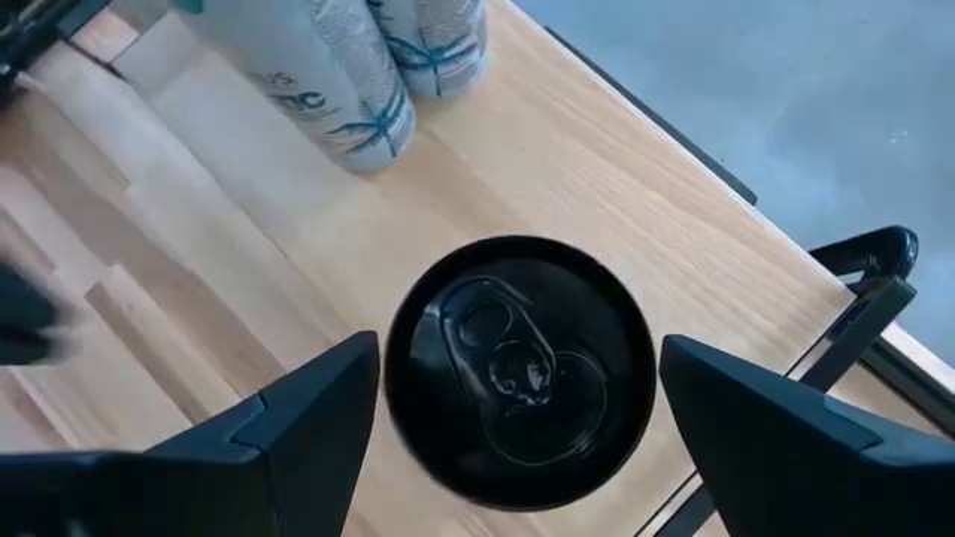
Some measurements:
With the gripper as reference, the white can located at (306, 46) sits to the left.
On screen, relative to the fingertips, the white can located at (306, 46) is higher.
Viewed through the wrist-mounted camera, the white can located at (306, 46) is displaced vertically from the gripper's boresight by 6.9 centimeters up.
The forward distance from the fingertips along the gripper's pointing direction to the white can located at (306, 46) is 8.2 centimeters.
